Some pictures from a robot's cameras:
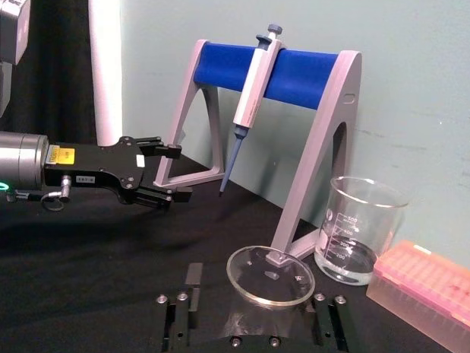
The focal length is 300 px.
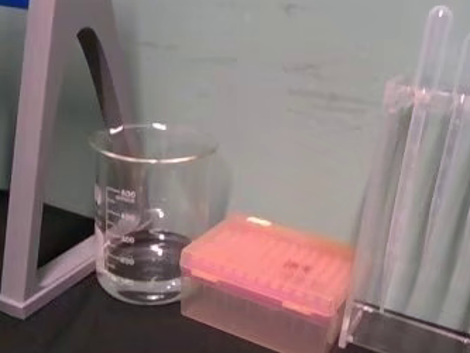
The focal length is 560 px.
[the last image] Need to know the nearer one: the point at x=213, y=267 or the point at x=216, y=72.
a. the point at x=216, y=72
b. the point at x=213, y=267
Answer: b.
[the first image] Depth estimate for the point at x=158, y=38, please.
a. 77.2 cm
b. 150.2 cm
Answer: a.
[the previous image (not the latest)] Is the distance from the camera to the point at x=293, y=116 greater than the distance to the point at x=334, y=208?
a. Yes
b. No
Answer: a.
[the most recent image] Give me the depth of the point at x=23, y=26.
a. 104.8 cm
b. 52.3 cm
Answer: b.
